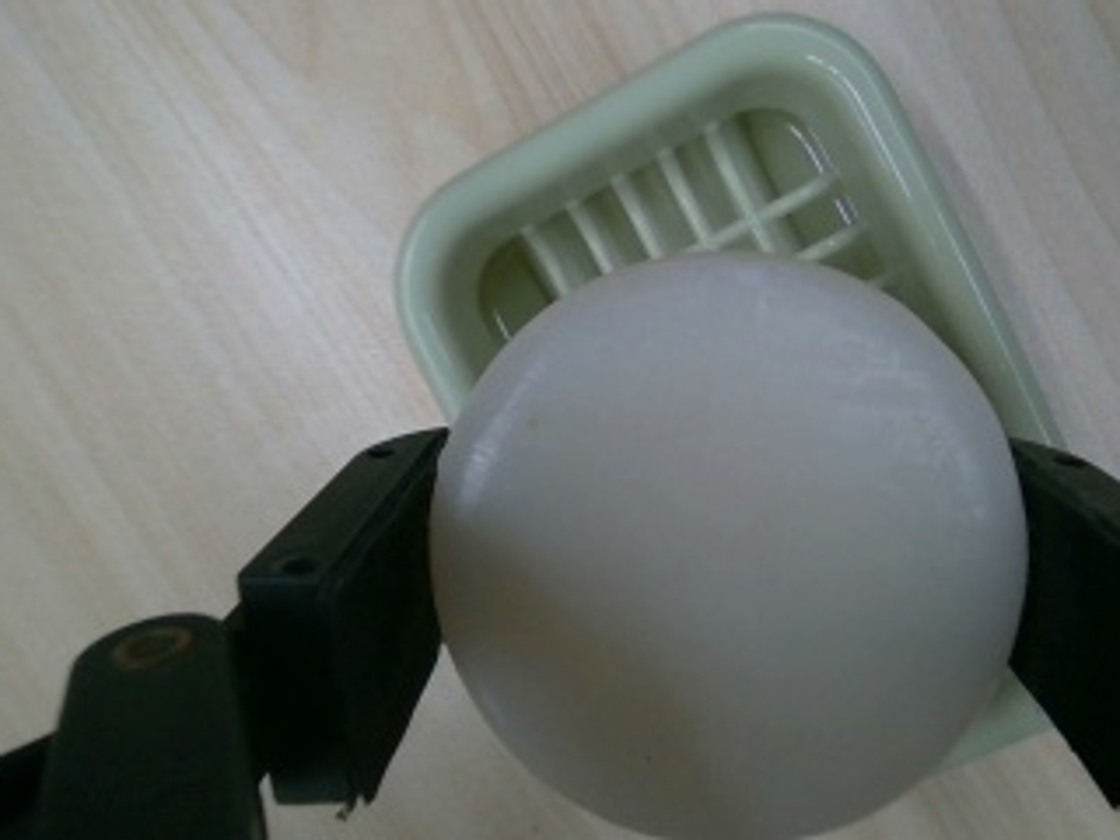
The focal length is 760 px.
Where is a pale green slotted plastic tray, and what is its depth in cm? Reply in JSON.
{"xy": [747, 148], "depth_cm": 12.4}
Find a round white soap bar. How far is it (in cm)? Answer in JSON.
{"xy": [726, 512], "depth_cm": 7.6}
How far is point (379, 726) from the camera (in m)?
0.07
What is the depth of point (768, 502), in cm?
7.6
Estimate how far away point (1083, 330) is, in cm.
14.2
